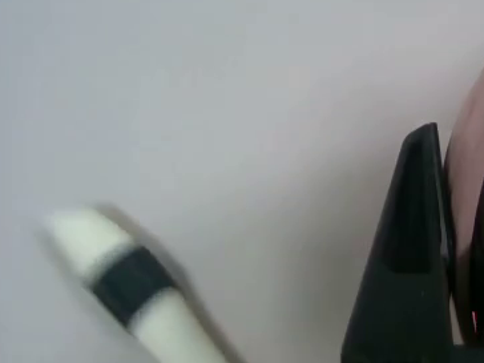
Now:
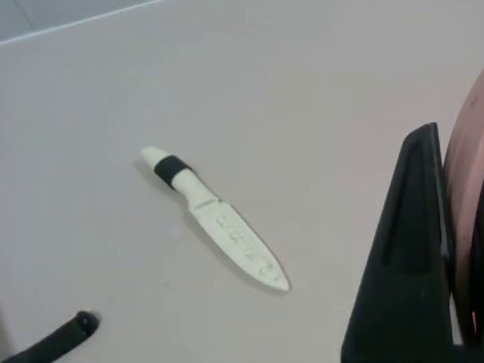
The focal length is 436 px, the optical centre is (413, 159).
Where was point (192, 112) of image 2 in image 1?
[171, 87]
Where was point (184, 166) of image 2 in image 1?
[165, 277]
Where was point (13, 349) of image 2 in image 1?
out of view
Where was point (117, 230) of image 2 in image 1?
out of view
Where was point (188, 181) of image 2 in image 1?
[177, 324]
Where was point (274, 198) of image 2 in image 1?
hidden
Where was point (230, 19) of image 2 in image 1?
out of view
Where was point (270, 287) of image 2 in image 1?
out of view
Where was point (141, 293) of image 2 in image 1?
out of view
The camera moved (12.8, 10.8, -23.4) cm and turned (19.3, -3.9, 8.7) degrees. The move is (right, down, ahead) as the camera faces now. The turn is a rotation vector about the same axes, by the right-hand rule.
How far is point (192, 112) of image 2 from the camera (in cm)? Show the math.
In image 1: (171, 87)
Lens distortion: small
Corrected for the turn = (171, 87) rotated by (-19.3, 3.9, -8.7) degrees = (208, 270)
Shift in y = 270 - 112 = 158 px
Pixels from centre = 270 - 159 = 111 px
Depth = (focal length · move down - pixels from centre · move ahead) / shift = (436 · 10.8 - 111 · (-23.4)) / 158 = (4708.8 - (-2597.4)) / 158 = 7306.2 / 158 = 46.2 cm
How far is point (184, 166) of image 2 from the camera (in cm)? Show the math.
In image 1: (165, 277)
Lens distortion: small
Corrected for the turn = (165, 277) rotated by (-19.3, 3.9, -8.7) degrees = (198, 492)
Shift in y = 492 - 166 = 326 px
Pixels from centre = 492 - 159 = 333 px
Depth = (focal length · move down - pixels from centre · move ahead) / shift = (436 · 10.8 - 333 · (-23.4)) / 326 = (4708.8 - (-7792.2)) / 326 = 12501 / 326 = 38.3 cm
